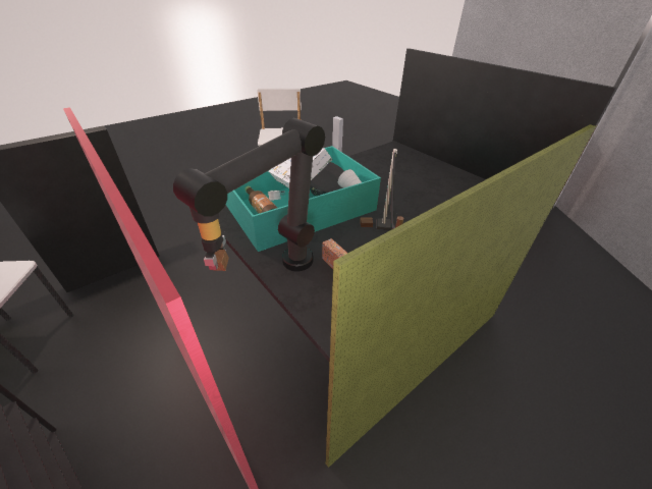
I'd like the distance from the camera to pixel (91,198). About 2.03 m
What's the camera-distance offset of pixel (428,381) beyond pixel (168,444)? About 0.26 m
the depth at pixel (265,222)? About 1.24 m
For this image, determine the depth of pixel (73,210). About 2.01 m
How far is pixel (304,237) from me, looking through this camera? About 1.14 m
